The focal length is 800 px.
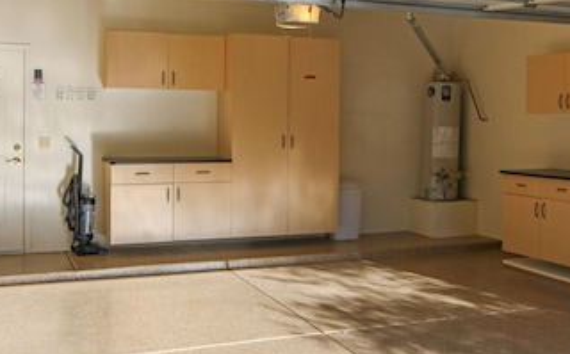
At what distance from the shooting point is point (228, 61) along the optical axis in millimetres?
8612

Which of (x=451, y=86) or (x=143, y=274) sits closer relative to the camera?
(x=143, y=274)

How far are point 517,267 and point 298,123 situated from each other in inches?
111

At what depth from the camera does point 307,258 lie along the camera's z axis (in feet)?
27.4

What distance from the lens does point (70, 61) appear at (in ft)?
27.9

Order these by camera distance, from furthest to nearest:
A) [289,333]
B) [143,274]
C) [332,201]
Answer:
[332,201] → [143,274] → [289,333]

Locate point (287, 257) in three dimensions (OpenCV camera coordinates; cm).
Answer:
(4, 82, 829)

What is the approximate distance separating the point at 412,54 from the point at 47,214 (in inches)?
185

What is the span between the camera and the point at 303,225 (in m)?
8.98

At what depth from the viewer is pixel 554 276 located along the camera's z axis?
7353mm

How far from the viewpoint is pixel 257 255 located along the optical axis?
8418mm

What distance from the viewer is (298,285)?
23.9ft

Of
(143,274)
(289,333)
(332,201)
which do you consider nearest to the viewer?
(289,333)

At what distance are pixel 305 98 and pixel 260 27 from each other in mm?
1017

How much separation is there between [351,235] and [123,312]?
372 centimetres

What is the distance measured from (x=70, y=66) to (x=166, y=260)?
7.52 feet

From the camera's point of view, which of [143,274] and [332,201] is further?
[332,201]

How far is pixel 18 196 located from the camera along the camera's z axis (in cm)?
846

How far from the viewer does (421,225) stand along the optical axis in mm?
9761

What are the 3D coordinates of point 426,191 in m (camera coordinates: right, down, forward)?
(1.77, 0.18, 9.83)

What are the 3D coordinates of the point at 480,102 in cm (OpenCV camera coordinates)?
(237, -91, 953)

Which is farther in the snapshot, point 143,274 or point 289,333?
point 143,274

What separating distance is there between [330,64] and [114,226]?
9.49 ft
